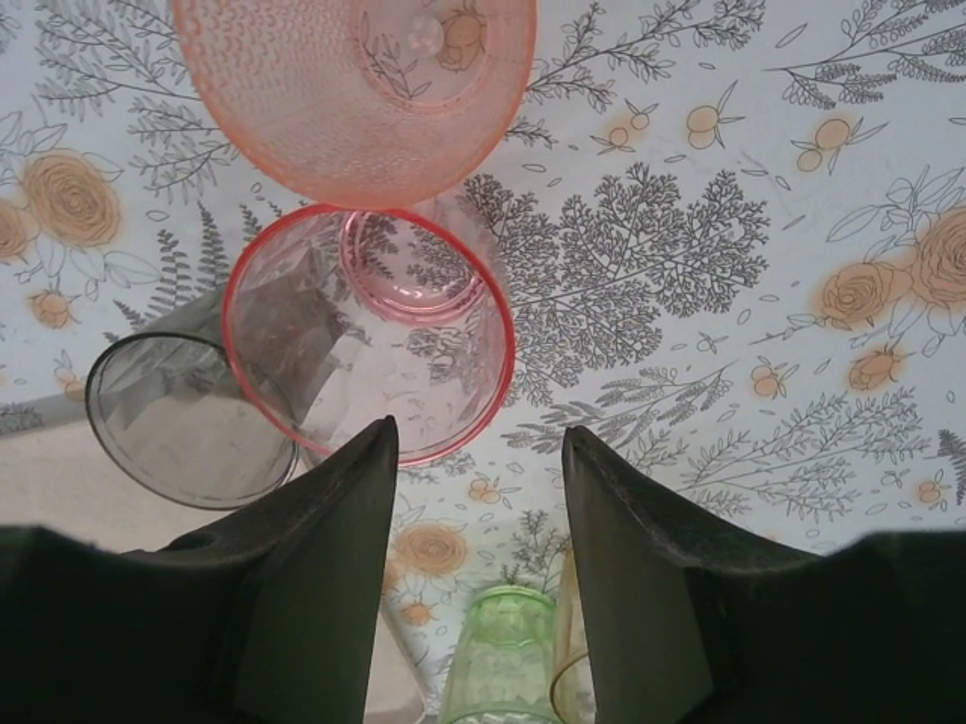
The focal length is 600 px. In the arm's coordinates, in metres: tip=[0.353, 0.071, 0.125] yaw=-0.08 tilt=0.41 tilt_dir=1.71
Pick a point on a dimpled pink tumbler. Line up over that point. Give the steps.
Dimpled pink tumbler: at (367, 104)
Where the gripper would land: (489, 383)
Error right in the picture ≈ -0.049 m
Error up in the picture ≈ 0.071 m
Picture right, in the arm's axes = (cos(yaw), sin(yaw)) = (cos(-0.08), sin(-0.08)) = (0.997, -0.080)
Picture up, in the arm's axes = (-sin(yaw), cos(yaw)) = (0.080, 0.997)
Move = error right × picture right + error up × picture up = -0.049 × (0.997, -0.080) + 0.071 × (0.080, 0.997) = (-0.043, 0.075) m
New position = tip + move = (0.353, 0.071) + (-0.043, 0.075) = (0.310, 0.146) m
Distance to move = √((-0.043)² + 0.075²) = 0.086 m
Lined up before the move (within 0.02 m)? 0.086 ≥ 0.02, so no
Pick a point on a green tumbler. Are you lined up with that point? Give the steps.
Green tumbler: at (501, 671)
Where the gripper would land: (489, 383)
Error right in the picture ≈ 0.003 m
Error up in the picture ≈ -0.178 m
Picture right, in the arm's axes = (cos(yaw), sin(yaw)) = (cos(-0.08), sin(-0.08)) = (0.997, -0.080)
Picture up, in the arm's axes = (-sin(yaw), cos(yaw)) = (0.080, 0.997)
Move = error right × picture right + error up × picture up = 0.003 × (0.997, -0.080) + (-0.178) × (0.080, 0.997) = (-0.011, -0.178) m
New position = tip + move = (0.353, 0.071) + (-0.011, -0.178) = (0.342, -0.107) m
Distance to move = √((-0.011)² + (-0.178)²) = 0.178 m
Lined up (within 0.02 m)? 0.178 ≥ 0.02, so no
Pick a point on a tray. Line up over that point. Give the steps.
Tray: at (65, 486)
Where the gripper would land: (489, 383)
Error right in the picture ≈ -0.238 m
Error up in the picture ≈ -0.121 m
Picture right, in the arm's axes = (cos(yaw), sin(yaw)) = (cos(-0.08), sin(-0.08)) = (0.997, -0.080)
Picture up, in the arm's axes = (-sin(yaw), cos(yaw)) = (0.080, 0.997)
Move = error right × picture right + error up × picture up = -0.238 × (0.997, -0.080) + (-0.121) × (0.080, 0.997) = (-0.247, -0.102) m
New position = tip + move = (0.353, 0.071) + (-0.247, -0.102) = (0.106, -0.031) m
Distance to move = √((-0.247)² + (-0.102)²) = 0.267 m
Lined up before the move (within 0.02 m)? 0.267 ≥ 0.02, so no
